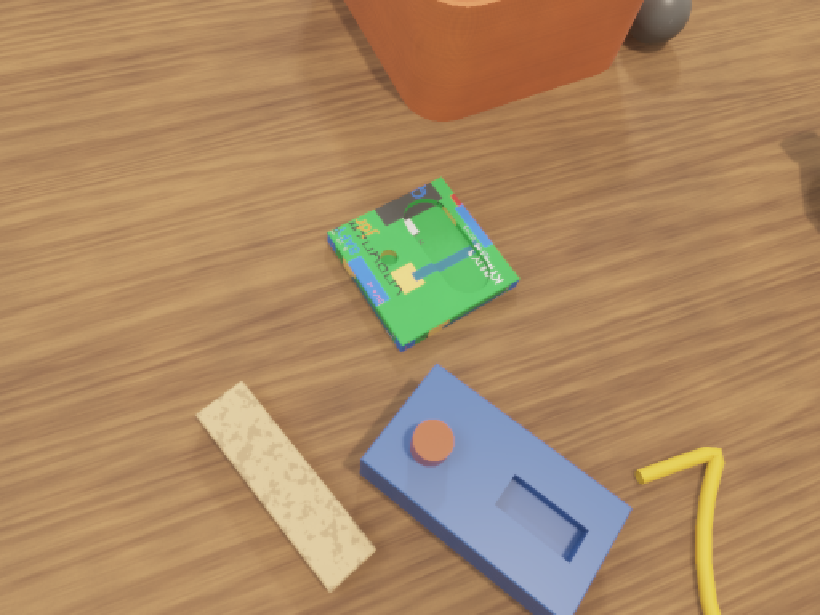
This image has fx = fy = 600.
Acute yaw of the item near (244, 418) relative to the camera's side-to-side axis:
48°
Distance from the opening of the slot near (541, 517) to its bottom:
1 cm
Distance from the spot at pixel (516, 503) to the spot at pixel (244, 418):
12 cm
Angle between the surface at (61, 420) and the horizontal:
0°
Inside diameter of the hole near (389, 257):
1 cm
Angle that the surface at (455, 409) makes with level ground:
0°
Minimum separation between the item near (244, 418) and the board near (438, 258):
7 cm
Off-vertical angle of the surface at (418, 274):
90°
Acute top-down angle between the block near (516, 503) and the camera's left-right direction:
37°
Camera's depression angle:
65°
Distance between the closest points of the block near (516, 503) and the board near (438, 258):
2 cm
